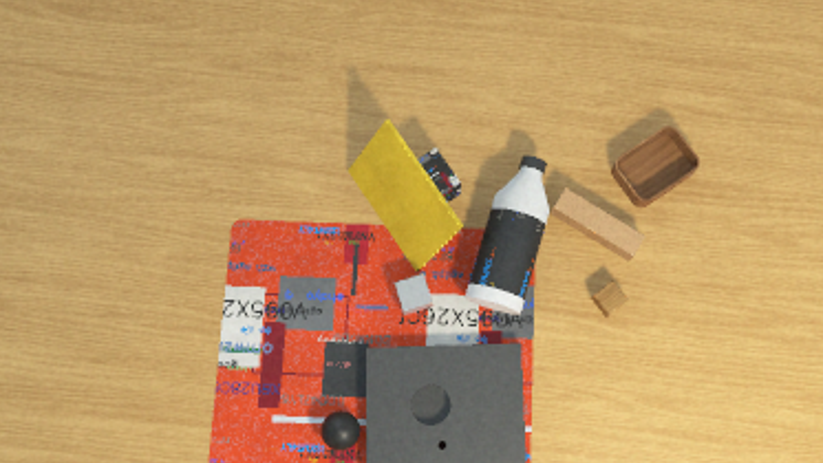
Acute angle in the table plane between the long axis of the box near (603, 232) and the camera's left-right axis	33°
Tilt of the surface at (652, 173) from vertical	90°
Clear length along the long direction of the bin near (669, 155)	8 cm
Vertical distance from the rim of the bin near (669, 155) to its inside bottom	3 cm
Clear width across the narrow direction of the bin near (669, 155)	6 cm
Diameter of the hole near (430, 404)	4 cm
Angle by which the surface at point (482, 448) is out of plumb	90°
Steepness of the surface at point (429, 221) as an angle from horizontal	54°
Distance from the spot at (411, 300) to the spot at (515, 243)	13 cm
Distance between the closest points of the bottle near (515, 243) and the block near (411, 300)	4 cm
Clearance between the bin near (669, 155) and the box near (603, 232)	3 cm
